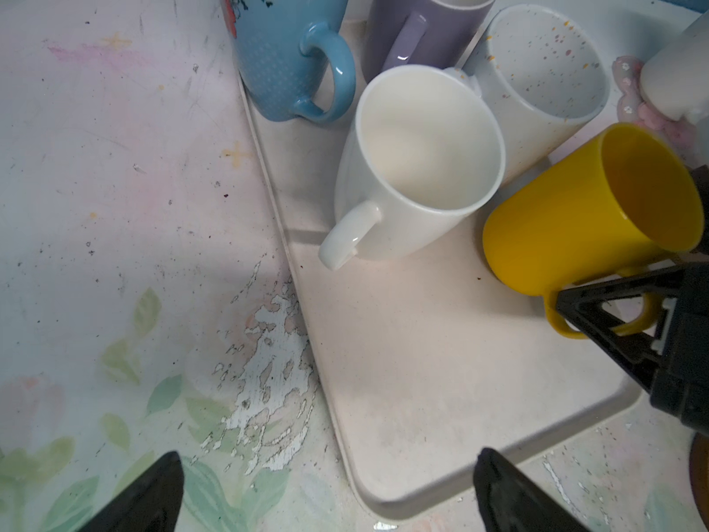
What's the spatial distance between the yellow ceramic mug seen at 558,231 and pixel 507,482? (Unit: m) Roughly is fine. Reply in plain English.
My estimate is 0.17 m.

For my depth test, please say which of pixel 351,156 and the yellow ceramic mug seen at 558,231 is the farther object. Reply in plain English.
My answer is the yellow ceramic mug seen at 558,231.

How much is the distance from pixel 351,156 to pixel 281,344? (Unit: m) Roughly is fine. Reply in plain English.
Around 0.13 m.

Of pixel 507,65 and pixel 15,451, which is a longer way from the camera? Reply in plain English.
Pixel 507,65 is the more distant one.

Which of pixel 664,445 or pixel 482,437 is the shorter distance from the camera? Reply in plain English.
Pixel 482,437, it seems.

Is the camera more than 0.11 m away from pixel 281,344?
Yes

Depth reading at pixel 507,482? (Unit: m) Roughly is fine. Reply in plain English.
About 0.08 m from the camera.

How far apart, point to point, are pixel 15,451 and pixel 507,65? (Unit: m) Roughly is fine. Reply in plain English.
Approximately 0.42 m.

